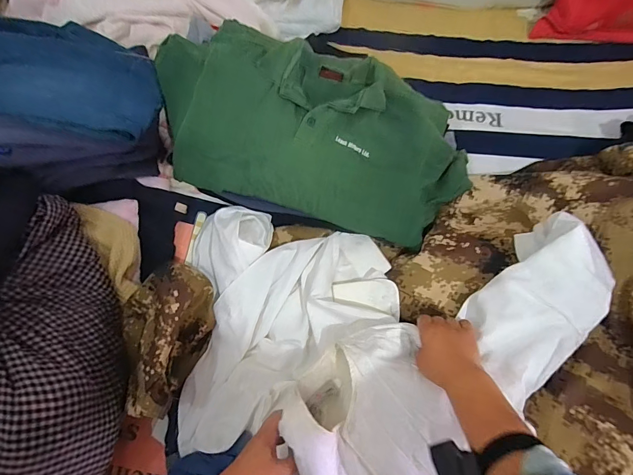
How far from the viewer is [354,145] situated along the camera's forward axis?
70.5 cm

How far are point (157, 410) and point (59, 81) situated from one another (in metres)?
0.63

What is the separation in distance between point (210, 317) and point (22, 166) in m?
0.46

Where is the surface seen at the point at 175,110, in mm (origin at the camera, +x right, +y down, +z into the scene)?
(-281, -254, 701)

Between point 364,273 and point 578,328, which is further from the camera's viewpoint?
point 364,273

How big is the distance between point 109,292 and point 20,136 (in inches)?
12.96

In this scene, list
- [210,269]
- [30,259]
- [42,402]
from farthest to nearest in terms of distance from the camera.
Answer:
[210,269] → [30,259] → [42,402]

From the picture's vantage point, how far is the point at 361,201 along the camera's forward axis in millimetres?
682

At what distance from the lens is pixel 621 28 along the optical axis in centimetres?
92.9

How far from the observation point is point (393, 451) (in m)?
0.51

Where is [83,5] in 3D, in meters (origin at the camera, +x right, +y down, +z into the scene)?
(-0.518, -0.516, 0.778)

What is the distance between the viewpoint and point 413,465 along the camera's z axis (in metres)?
0.50

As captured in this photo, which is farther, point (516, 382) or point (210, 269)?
point (210, 269)

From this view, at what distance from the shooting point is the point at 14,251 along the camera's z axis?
0.59m

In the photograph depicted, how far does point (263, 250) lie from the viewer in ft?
2.39

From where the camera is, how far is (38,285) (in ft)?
1.99

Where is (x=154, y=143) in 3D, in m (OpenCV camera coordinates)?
(-0.329, -0.191, 0.714)

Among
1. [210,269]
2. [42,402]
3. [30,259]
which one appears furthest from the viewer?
[210,269]

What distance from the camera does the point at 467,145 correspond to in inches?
34.13

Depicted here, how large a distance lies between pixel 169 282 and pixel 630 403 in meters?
0.77

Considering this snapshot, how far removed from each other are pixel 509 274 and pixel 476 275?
7.3 centimetres

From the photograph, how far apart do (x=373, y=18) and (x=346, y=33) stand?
0.09m

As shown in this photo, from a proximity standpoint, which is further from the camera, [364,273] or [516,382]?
[364,273]
